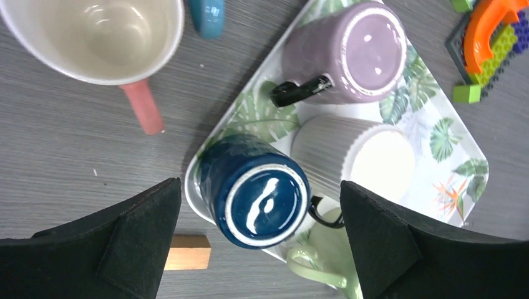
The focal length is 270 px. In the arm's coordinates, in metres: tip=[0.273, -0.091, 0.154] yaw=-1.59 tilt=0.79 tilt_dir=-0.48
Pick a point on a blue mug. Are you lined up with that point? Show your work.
Blue mug: pixel (254, 183)
Going straight down, the gripper lands at: (214, 152)
Error right in the picture ~ 0.017 m
Error up in the picture ~ -0.017 m
Picture right, in the arm's axes = (cos(yaw), sin(yaw)) = (cos(-1.59), sin(-1.59)) = (-0.019, -1.000)
Picture up, in the arm's axes = (-sin(yaw), cos(yaw)) = (1.000, -0.019)
Move = error right * picture right + error up * picture up = 0.017 * (-0.019, -1.000) + (-0.017) * (1.000, -0.019) = (-0.017, -0.017) m
New position = tip + move = (0.273, -0.091) + (-0.017, -0.017) = (0.256, -0.108) m
Distance to move = sqrt((-0.017)**2 + (-0.017)**2) = 0.024 m
Lined up (within 0.02 m)? 0.024 >= 0.02, so no
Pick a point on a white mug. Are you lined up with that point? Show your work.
White mug: pixel (105, 40)
Going straight down, the gripper lands at: (214, 152)
Error right in the picture ~ -0.081 m
Error up in the picture ~ 0.093 m
Picture right, in the arm's axes = (cos(yaw), sin(yaw)) = (cos(-1.59), sin(-1.59)) = (-0.019, -1.000)
Picture up, in the arm's axes = (-sin(yaw), cos(yaw)) = (1.000, -0.019)
Move = error right * picture right + error up * picture up = -0.081 * (-0.019, -1.000) + 0.093 * (1.000, -0.019) = (0.095, 0.079) m
New position = tip + move = (0.273, -0.091) + (0.095, 0.079) = (0.368, -0.012) m
Distance to move = sqrt(0.095**2 + 0.079**2) = 0.124 m
Lined up (within 0.02 m)? 0.124 >= 0.02, so no
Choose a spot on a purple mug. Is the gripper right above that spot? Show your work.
Purple mug: pixel (344, 53)
Going straight down, the gripper lands at: (214, 152)
Error right in the picture ~ 0.091 m
Error up in the picture ~ 0.082 m
Picture right, in the arm's axes = (cos(yaw), sin(yaw)) = (cos(-1.59), sin(-1.59)) = (-0.019, -1.000)
Picture up, in the arm's axes = (-sin(yaw), cos(yaw)) = (1.000, -0.019)
Move = error right * picture right + error up * picture up = 0.091 * (-0.019, -1.000) + 0.082 * (1.000, -0.019) = (0.080, -0.093) m
New position = tip + move = (0.273, -0.091) + (0.080, -0.093) = (0.353, -0.184) m
Distance to move = sqrt(0.080**2 + (-0.093)**2) = 0.123 m
Lined up (within 0.02 m)? 0.123 >= 0.02, so no
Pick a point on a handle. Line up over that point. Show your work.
Handle: pixel (136, 90)
Going straight down, the gripper lands at: (214, 152)
Error right in the picture ~ -0.059 m
Error up in the picture ~ 0.051 m
Picture right, in the arm's axes = (cos(yaw), sin(yaw)) = (cos(-1.59), sin(-1.59)) = (-0.019, -1.000)
Picture up, in the arm's axes = (-sin(yaw), cos(yaw)) = (1.000, -0.019)
Move = error right * picture right + error up * picture up = -0.059 * (-0.019, -1.000) + 0.051 * (1.000, -0.019) = (0.052, 0.058) m
New position = tip + move = (0.273, -0.091) + (0.052, 0.058) = (0.325, -0.033) m
Distance to move = sqrt(0.052**2 + 0.058**2) = 0.078 m
Already lined up (within 0.02 m)? 0.078 >= 0.02, so no
